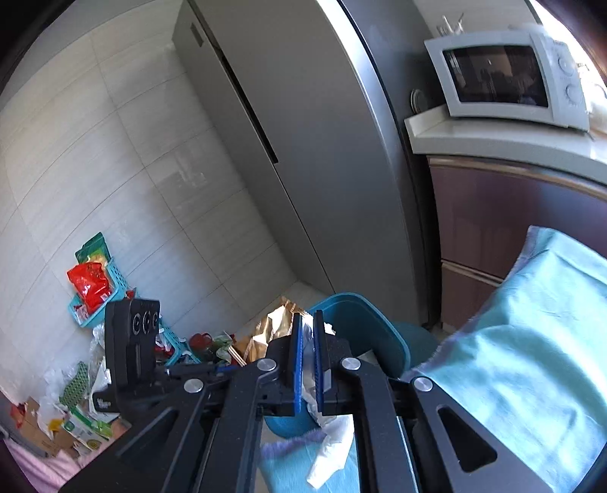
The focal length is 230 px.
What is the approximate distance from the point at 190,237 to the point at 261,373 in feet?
4.05

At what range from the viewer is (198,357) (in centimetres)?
117.2

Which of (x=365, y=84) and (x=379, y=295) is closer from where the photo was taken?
(x=365, y=84)

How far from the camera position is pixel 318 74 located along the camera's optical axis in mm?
417

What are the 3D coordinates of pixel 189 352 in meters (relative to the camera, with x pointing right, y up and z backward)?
(-0.650, -0.503, -1.126)

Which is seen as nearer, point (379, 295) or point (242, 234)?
point (379, 295)

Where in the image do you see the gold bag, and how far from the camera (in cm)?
[273, 326], 23.2 cm

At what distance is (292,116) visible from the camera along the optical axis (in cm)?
59.2

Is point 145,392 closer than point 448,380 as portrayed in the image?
Yes

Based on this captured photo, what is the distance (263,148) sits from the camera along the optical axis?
0.84 metres

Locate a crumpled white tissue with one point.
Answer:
(330,444)

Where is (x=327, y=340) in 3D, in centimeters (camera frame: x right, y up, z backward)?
(1.0, -3.4, -9.8)

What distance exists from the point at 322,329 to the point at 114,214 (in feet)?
4.16

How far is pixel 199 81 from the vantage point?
0.79m

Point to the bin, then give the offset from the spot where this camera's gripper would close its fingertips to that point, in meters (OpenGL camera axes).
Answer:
(364, 319), offset (0.093, -0.053, -0.226)

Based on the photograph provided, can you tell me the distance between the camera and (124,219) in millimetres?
906

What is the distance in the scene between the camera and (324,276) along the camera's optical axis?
3.972 ft

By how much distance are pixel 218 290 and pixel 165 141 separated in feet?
2.96

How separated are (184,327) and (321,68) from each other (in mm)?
1405

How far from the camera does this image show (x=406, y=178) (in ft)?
1.69
